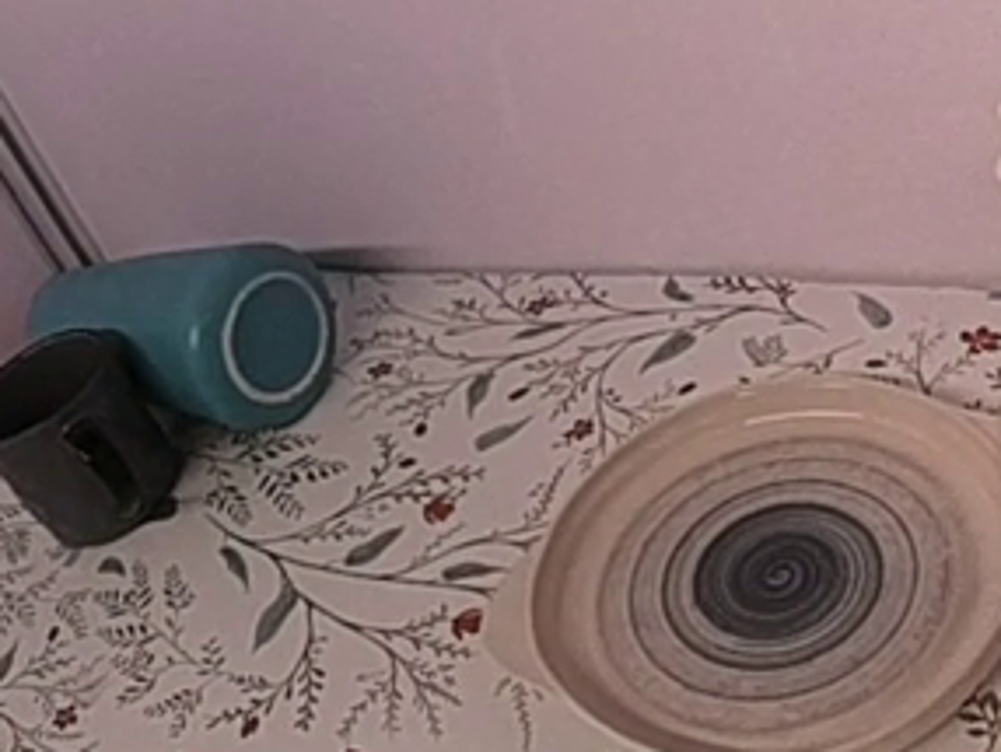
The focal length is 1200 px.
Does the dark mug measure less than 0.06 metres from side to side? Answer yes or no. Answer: No.
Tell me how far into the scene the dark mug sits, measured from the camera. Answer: 0.569 metres.
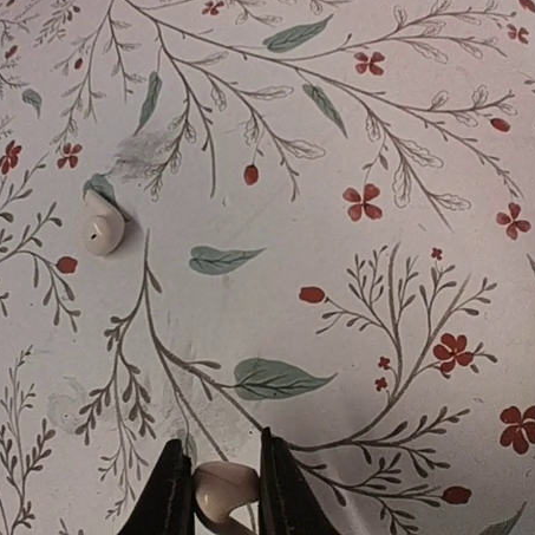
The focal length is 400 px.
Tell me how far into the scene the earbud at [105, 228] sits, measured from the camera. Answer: 0.146 metres.
